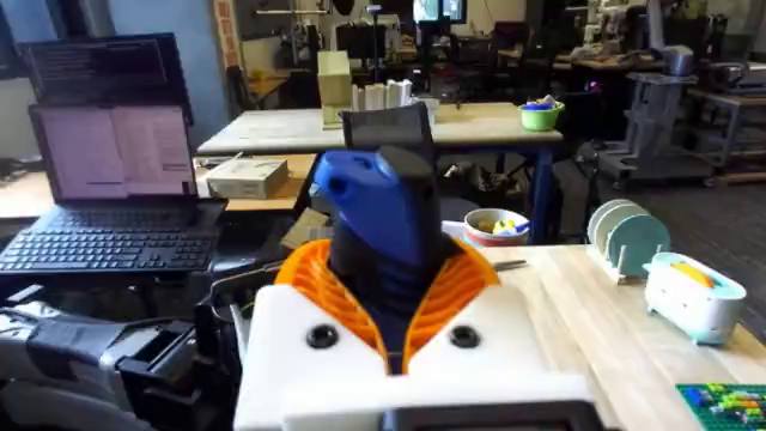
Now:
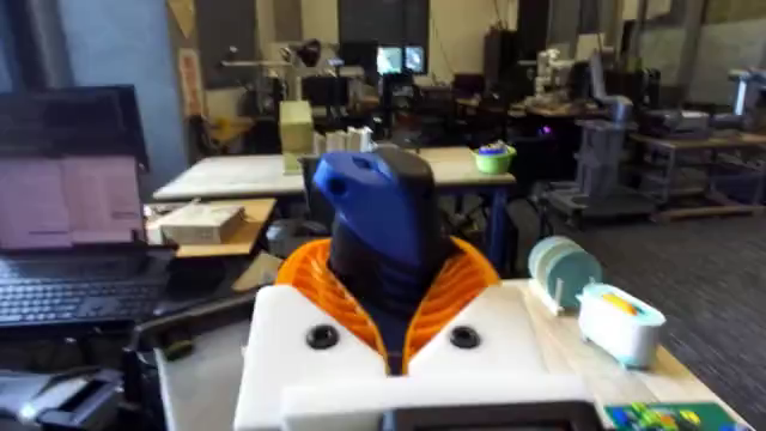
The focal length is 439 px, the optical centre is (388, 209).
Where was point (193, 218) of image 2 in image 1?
[237, 172]
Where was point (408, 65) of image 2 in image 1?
[445, 12]
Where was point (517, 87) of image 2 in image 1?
[563, 37]
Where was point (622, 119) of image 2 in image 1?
[681, 72]
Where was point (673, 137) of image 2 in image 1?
[737, 92]
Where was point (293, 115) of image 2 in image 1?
[331, 67]
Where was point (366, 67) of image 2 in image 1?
[401, 15]
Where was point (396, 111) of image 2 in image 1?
[434, 64]
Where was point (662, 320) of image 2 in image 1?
[743, 293]
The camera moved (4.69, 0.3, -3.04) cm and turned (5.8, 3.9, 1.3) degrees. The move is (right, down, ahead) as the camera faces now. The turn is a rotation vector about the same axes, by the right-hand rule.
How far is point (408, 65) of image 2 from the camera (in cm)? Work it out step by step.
In image 1: (445, 12)
Lens distortion: small
Corrected for the turn = (445, 12) rotated by (-5.8, -3.9, -1.3) degrees = (409, 63)
Parallax in y = 63 - 65 = -2 px, too small to triangulate
Depth ≈ 503.3 cm
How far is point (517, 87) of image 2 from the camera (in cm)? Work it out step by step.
In image 1: (563, 37)
Lens distortion: small
Corrected for the turn = (563, 37) rotated by (-5.8, -3.9, -1.3) degrees = (521, 87)
Parallax in x = 521 - 517 = 4 px, too small to triangulate
Depth ≈ 453.5 cm
